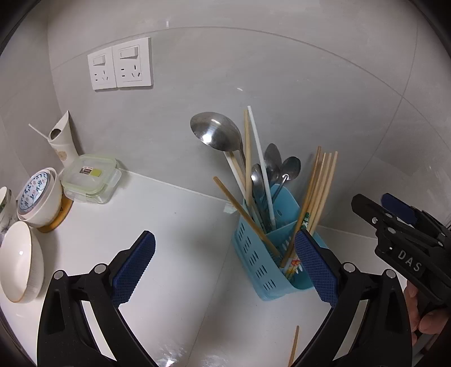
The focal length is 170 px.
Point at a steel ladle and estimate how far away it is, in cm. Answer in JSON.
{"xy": [217, 131], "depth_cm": 17.8}
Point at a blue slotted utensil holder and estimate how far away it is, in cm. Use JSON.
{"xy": [253, 262], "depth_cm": 25.7}
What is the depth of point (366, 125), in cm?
18.3
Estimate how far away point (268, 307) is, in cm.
25.1
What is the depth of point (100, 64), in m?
0.208
